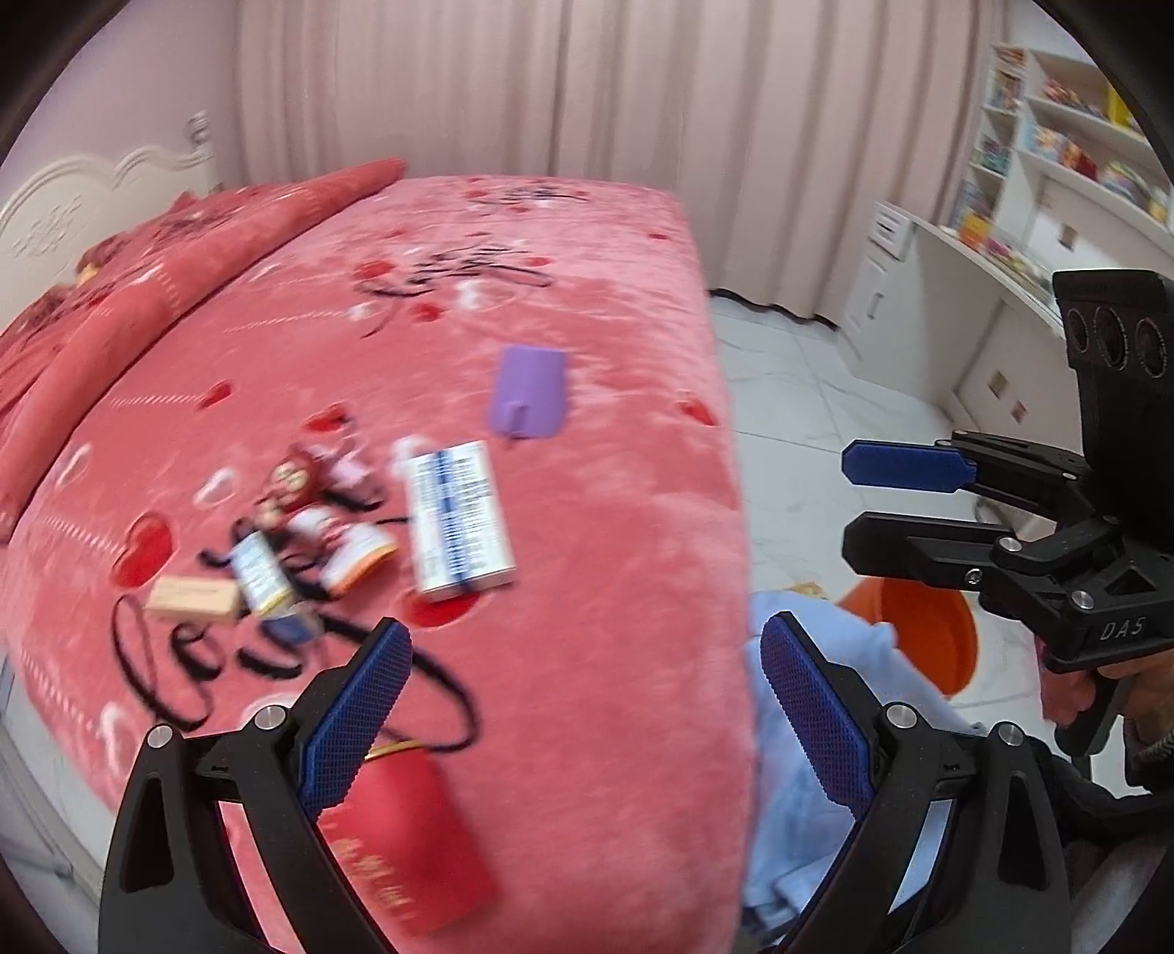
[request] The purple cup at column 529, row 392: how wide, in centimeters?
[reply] Around 6 cm, I'd say.
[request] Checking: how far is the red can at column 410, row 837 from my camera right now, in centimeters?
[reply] The depth is 14 cm.
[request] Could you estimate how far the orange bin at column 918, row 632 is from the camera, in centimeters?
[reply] The depth is 56 cm.
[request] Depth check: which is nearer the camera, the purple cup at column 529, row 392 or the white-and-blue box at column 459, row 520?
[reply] Should be the white-and-blue box.
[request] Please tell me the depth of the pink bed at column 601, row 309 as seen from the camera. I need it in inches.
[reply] It's 21 in away.
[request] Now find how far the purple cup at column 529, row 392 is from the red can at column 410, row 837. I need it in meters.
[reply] approx 0.31 m
